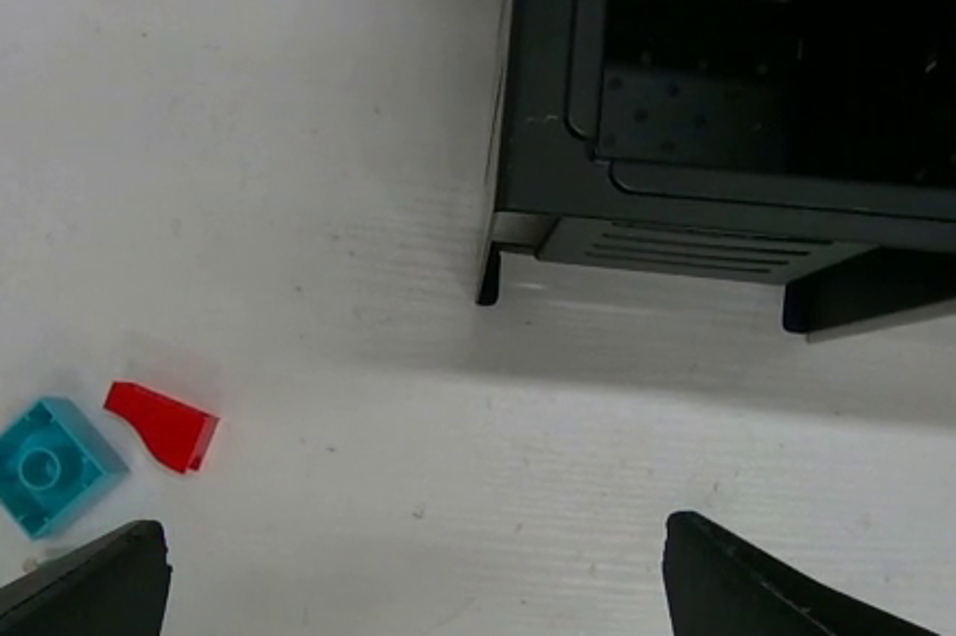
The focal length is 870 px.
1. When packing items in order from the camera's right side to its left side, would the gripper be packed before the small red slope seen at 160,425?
yes
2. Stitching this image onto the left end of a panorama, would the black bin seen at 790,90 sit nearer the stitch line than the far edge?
yes
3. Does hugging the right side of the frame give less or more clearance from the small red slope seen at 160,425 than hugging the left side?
more
